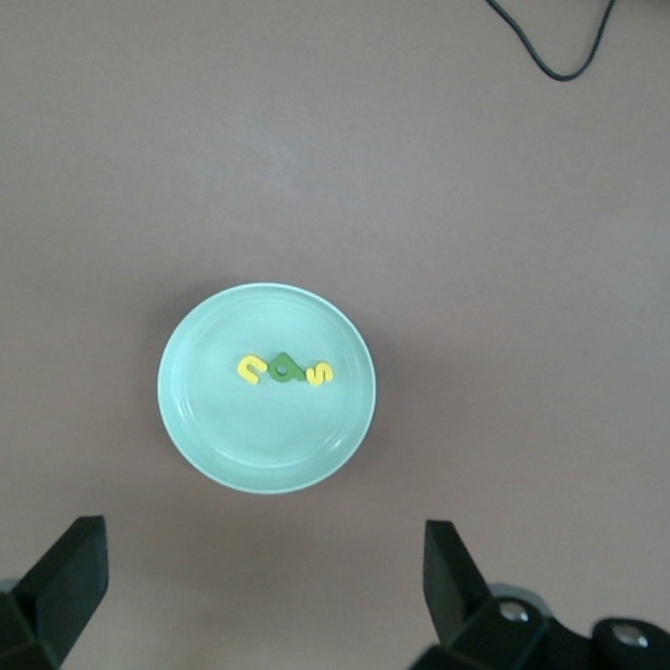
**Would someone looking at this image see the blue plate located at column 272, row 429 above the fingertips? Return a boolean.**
True.

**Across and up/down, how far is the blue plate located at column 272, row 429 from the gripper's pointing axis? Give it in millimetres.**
It's 18 millimetres to the left and 69 millimetres down in the gripper's frame.

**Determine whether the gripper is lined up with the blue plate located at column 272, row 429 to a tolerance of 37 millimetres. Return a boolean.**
false

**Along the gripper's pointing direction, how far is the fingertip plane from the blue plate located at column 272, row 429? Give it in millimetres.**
I'd say 347 millimetres.

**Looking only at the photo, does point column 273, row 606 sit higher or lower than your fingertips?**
Point column 273, row 606 is lower in the photo.

